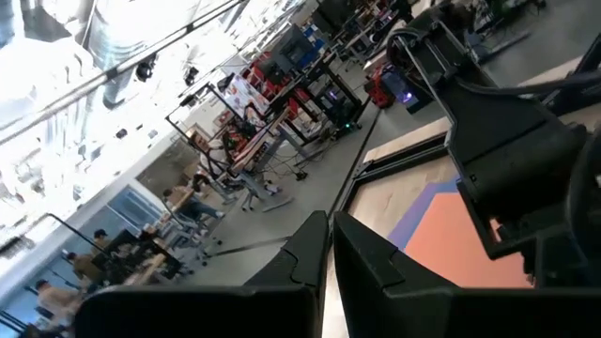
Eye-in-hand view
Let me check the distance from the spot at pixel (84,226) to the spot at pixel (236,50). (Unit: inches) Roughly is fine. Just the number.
134
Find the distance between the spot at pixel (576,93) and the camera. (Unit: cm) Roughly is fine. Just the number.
51
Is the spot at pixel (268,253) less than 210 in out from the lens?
yes
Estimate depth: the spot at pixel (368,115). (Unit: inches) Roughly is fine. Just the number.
169
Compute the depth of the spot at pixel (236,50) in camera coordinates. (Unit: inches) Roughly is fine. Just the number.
191
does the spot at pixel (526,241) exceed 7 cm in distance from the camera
yes
